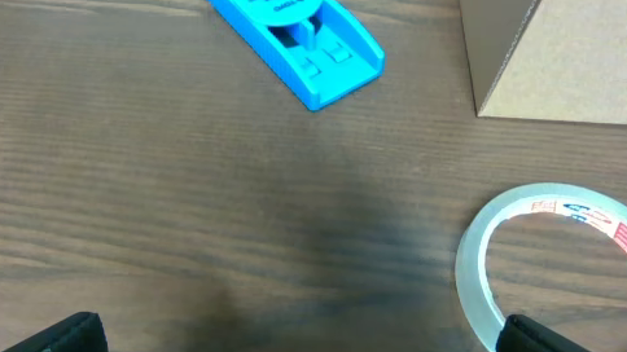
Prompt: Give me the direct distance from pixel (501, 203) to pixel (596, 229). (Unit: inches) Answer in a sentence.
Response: The distance of pixel (501, 203) from pixel (596, 229) is about 1.9 inches.

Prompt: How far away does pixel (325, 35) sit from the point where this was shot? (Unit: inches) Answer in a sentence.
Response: The depth of pixel (325, 35) is 10.1 inches.

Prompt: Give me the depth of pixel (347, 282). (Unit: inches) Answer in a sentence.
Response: Pixel (347, 282) is at a depth of 7.4 inches.

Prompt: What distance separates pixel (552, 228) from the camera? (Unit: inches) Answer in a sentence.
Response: The distance from the camera to pixel (552, 228) comes out to 7.9 inches.

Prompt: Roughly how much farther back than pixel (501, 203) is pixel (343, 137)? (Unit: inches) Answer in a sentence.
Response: Measured from the camera, pixel (343, 137) sits behind pixel (501, 203) by 1.3 inches.

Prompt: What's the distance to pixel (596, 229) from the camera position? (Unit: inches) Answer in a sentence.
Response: Pixel (596, 229) is at a depth of 7.9 inches.

